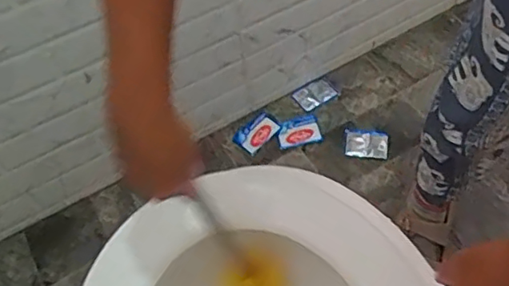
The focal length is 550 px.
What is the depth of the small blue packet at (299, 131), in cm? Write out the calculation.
Endpoints: (277, 137), (319, 128)
Physical size ~ 9.2 cm
Apparent size = sqrt((319 - 277)**2 + (137 - 128)**2) = 43 px
Depth = focal length * physical size / apparent size = 550 * 9.2 / 43 = 117.7 cm
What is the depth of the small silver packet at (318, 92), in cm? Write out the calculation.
Endpoints: (297, 103), (334, 83)
Physical size ~ 9.5 cm
Apparent size = sqrt((334 - 297)**2 + (103 - 83)**2) = 42 px
Depth = focal length * physical size / apparent size = 550 * 9.5 / 42 = 124.4 cm
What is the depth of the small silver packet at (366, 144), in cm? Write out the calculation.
Endpoints: (344, 143), (388, 145)
Physical size ~ 9.3 cm
Apparent size = sqrt((388 - 344)**2 + (145 - 143)**2) = 44 px
Depth = focal length * physical size / apparent size = 550 * 9.3 / 44 = 116.2 cm
